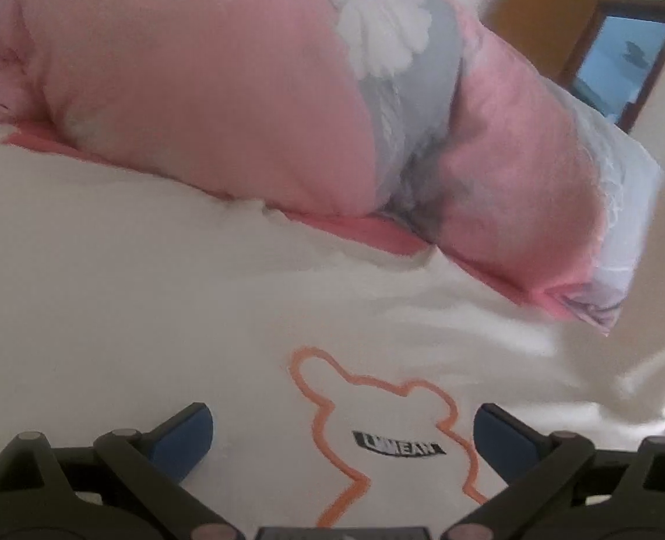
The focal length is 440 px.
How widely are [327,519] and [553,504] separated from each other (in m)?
0.10

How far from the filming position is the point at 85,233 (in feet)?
0.69

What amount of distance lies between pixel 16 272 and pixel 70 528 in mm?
158

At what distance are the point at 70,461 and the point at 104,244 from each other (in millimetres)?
163

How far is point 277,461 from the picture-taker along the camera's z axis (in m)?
0.15

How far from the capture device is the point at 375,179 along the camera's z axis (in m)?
0.40

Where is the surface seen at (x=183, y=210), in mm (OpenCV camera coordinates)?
(-100, -41, 279)

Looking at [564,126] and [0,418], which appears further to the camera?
[564,126]

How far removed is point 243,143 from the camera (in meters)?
0.31

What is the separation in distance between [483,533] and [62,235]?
23.0cm

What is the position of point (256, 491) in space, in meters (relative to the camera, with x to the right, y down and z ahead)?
(-0.027, 0.077, 0.136)

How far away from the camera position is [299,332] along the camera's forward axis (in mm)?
228

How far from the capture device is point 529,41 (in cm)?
196.2

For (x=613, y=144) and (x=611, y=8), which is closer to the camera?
(x=613, y=144)

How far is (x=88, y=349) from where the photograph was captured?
0.15 metres

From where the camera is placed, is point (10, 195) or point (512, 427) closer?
point (512, 427)

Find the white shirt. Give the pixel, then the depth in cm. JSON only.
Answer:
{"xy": [106, 317], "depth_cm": 17.1}

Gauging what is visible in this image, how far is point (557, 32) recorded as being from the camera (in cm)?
196.5
